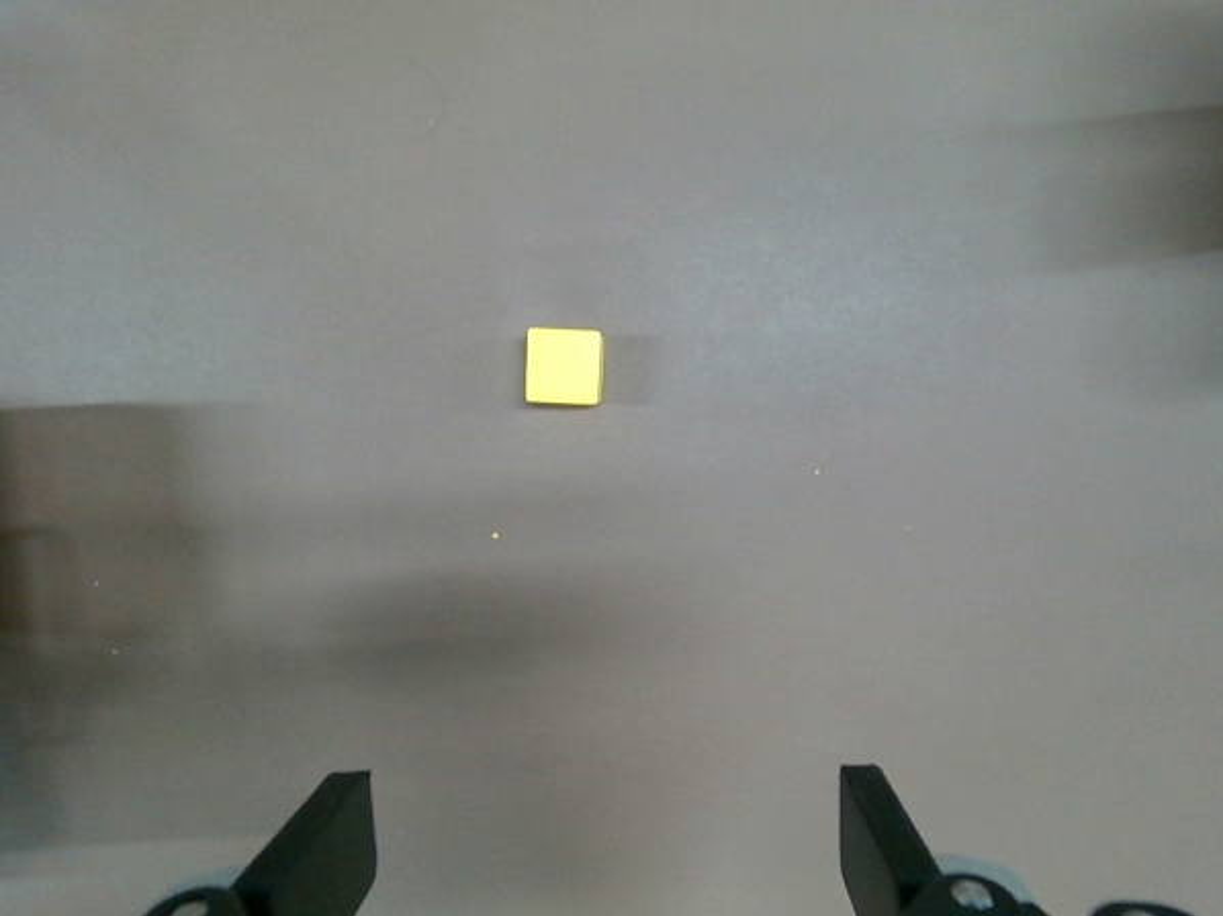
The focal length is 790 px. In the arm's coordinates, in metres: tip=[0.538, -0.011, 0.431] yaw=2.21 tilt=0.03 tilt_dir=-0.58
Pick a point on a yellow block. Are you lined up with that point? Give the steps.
Yellow block: pixel (565, 369)
Where the gripper would land: (655, 500)
Gap right in the image: about -0.057 m
Gap up in the image: about 0.097 m
Image right, in the arm's axes = (cos(yaw), sin(yaw)) = (cos(2.21), sin(2.21)) = (-0.597, 0.803)
Image up, in the arm's axes = (-sin(yaw), cos(yaw)) = (-0.803, -0.597)
Move = gap right * image right + gap up * image up = -0.057 * (-0.597, 0.803) + 0.097 * (-0.803, -0.597) = (-0.044, -0.104) m
Goal = tip + move = (0.538, -0.011) + (-0.044, -0.104) = (0.494, -0.115) m
Distance to move = sqrt((-0.044)^2 + (-0.104)^2) = 0.113 m
Lined up (within 0.02 m)? 0.113 >= 0.02, so no
